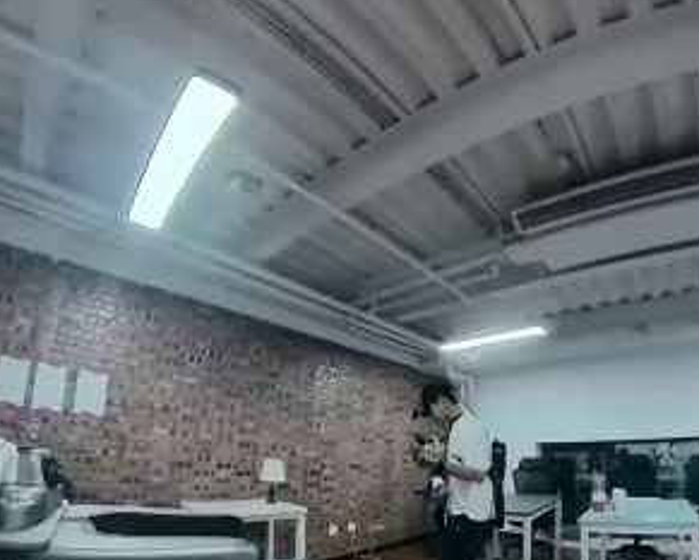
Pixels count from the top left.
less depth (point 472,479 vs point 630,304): Point 472,479.
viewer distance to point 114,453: 2.29 m.
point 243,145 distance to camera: 2.38 m.
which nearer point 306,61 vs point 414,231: Point 306,61.
